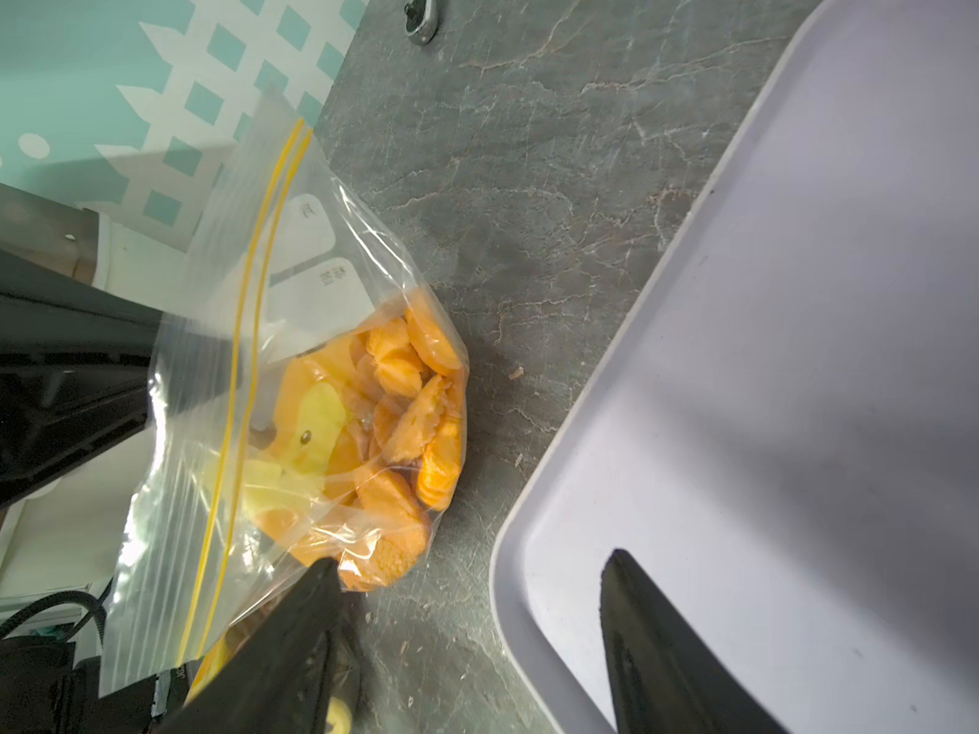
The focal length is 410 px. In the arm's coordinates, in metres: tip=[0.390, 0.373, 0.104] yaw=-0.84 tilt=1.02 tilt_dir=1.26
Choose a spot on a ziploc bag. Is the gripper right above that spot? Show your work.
Ziploc bag: at (289, 503)
Spot straight below the gripper: (611, 564)
Error right in the picture ~ -0.081 m
Error up in the picture ~ 0.019 m
Picture right, in the arm's axes = (cos(yaw), sin(yaw)) = (cos(-0.84), sin(-0.84)) = (0.667, -0.745)
Picture up, in the arm's axes = (-sin(yaw), cos(yaw)) = (0.745, 0.667)
Move = error right * picture right + error up * picture up = -0.081 * (0.667, -0.745) + 0.019 * (0.745, 0.667) = (-0.040, 0.073) m
Goal = tip + move = (0.390, 0.373) + (-0.040, 0.073) = (0.350, 0.446) m
Distance to move = sqrt((-0.040)**2 + 0.073**2) = 0.083 m
Lined up (within 0.02 m)? 0.083 >= 0.02, so no
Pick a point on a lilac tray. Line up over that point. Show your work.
Lilac tray: at (807, 441)
Spot straight below the gripper: (611, 564)
Error right in the picture ~ 0.068 m
Error up in the picture ~ 0.037 m
Picture right, in the arm's axes = (cos(yaw), sin(yaw)) = (cos(-0.84), sin(-0.84)) = (0.667, -0.745)
Picture up, in the arm's axes = (-sin(yaw), cos(yaw)) = (0.745, 0.667)
Move = error right * picture right + error up * picture up = 0.068 * (0.667, -0.745) + 0.037 * (0.745, 0.667) = (0.073, -0.026) m
Goal = tip + move = (0.390, 0.373) + (0.073, -0.026) = (0.463, 0.347) m
Distance to move = sqrt(0.073**2 + (-0.026)**2) = 0.077 m
Already lined up (within 0.02 m)? 0.077 >= 0.02, so no
